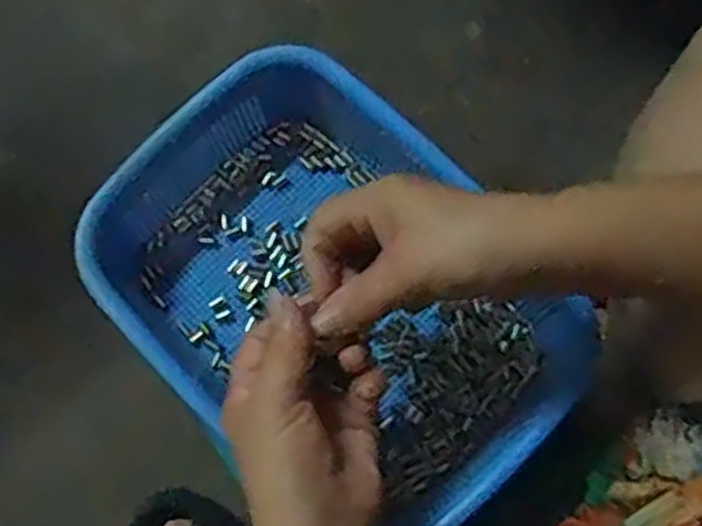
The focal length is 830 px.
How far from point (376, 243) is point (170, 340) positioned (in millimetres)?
197

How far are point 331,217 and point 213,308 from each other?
161 mm

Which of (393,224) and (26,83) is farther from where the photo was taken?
(26,83)

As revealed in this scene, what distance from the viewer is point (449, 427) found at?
52.8 cm

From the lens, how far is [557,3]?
0.799 meters

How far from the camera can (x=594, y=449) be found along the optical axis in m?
0.520

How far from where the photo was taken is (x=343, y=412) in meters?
0.431

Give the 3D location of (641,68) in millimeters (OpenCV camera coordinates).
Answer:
(260, -173, 771)

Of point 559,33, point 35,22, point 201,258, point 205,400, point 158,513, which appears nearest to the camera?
point 205,400

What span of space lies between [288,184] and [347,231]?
166 millimetres

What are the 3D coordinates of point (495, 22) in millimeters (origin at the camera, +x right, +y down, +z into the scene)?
(143, -240, 854)

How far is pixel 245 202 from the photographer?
0.568 meters

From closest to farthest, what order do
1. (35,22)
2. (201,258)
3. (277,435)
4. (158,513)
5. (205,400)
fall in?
(277,435)
(205,400)
(201,258)
(158,513)
(35,22)

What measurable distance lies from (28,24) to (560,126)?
0.587 metres

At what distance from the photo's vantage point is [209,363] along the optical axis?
1.783 feet

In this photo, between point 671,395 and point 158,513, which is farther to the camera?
point 158,513

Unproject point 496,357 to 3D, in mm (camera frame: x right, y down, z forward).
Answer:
(94, 62, 539)

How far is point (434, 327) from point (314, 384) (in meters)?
0.138

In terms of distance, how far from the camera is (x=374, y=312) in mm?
404

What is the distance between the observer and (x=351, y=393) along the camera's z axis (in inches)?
17.09

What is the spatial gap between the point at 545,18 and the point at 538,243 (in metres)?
0.490

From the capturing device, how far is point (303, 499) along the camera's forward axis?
0.372 meters

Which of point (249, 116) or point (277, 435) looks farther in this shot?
point (249, 116)
